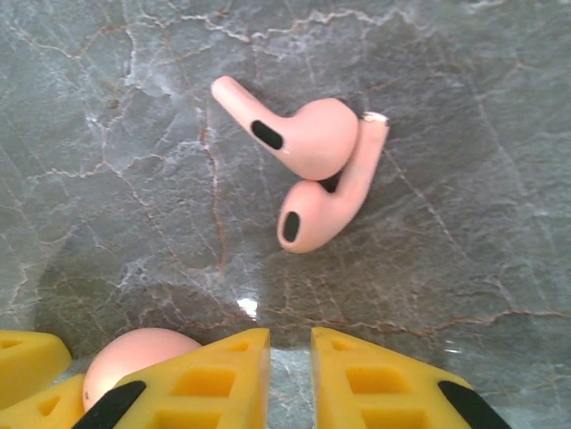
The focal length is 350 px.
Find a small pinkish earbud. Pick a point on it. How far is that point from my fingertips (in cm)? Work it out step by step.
Where the fingertips would meet: pixel (290, 343), depth: about 9.3 cm
Small pinkish earbud: pixel (314, 214), depth: about 6.8 cm
Forward = object depth - fingertip depth = 6.8 - 9.3 = -2.5 cm
Right of the fingertips: about 0.5 cm
Down from the fingertips: about -3.5 cm
Total distance = sqrt(forward^2 + right^2 + down^2) = sqrt((-2.5)^2 + 0.5^2 + (-3.5)^2) = 4.3 cm
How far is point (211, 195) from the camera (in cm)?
8.9
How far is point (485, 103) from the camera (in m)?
0.066
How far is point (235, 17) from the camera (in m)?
0.074
